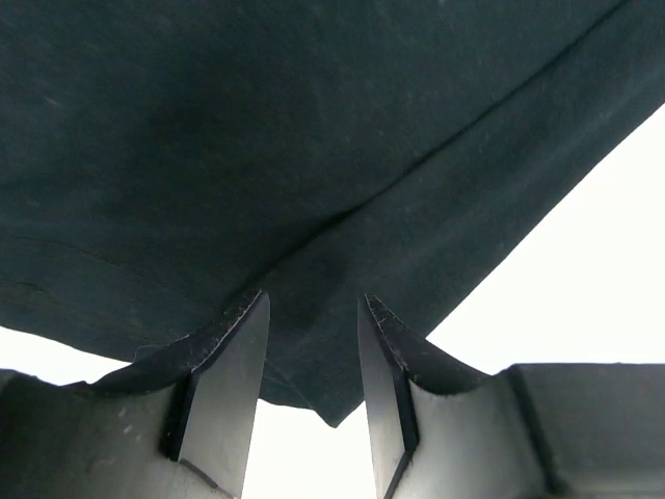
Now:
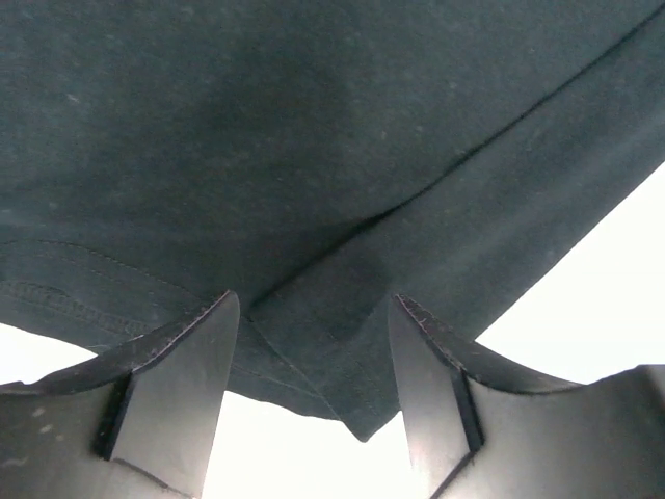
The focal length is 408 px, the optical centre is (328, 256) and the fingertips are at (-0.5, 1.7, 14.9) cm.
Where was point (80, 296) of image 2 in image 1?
[58, 292]
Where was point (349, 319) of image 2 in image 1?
[317, 313]
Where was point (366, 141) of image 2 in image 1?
[332, 144]
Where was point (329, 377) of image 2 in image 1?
[300, 367]
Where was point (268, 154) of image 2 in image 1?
[241, 156]
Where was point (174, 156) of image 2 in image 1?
[151, 157]
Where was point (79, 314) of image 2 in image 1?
[58, 309]
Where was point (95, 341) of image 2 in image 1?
[74, 335]
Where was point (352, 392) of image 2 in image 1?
[321, 379]
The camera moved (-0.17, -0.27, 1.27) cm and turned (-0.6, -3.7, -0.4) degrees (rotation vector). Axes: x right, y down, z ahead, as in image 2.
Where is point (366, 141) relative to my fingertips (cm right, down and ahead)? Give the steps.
In image 1: (332, 144)
Lens distortion: small
Without the rotation = (332, 144) rotated by (0.6, 3.7, 0.4) degrees = (359, 139)
Shift in x = 359 - 366 = -7 px, too small to triangulate
Depth ≈ 13.5 cm
Right of the camera = (x - centre x) * depth / focal length = (366 - 328) * 13.5 / 408 = 1.3 cm
Down from the camera = (y - centre y) * depth / focal length = (141 - 256) * 13.5 / 408 = -3.8 cm
Offset = (right, down, depth) - fingertips = (1.3, -3.8, 13.5) - (-0.5, 1.7, 14.9) = (1.8, -5.5, -1.4) cm
Between the fingers? no
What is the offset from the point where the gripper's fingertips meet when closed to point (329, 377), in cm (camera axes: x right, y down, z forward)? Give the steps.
In image 1: (300, 367)
Lens distortion: small
Without the rotation = (300, 367) rotated by (0.6, 3.7, 0.4) degrees = (326, 362)
Shift in y = 362 - 377 = -15 px
Pixels from centre = 362 - 256 = 106 px
Depth = (focal length * move down - pixels from centre * move ahead) / shift = (408 * (-0.27) - 106 * 1.27) / (-15) = (-110.16 - 134.62) / (-15) = -244.78 / (-15) = 16.3 cm
Right of the camera = (x - centre x) * depth / focal length = (329 - 328) * 16.3 / 408 = 0.0 cm
Down from the camera = (y - centre y) * depth / focal length = (377 - 256) * 16.3 / 408 = 4.8 cm
Offset = (right, down, depth) - fingertips = (0.0, 4.8, 16.3) - (-0.5, 1.7, 14.9) = (0.5, 3.1, 1.4) cm
Between the fingers? no
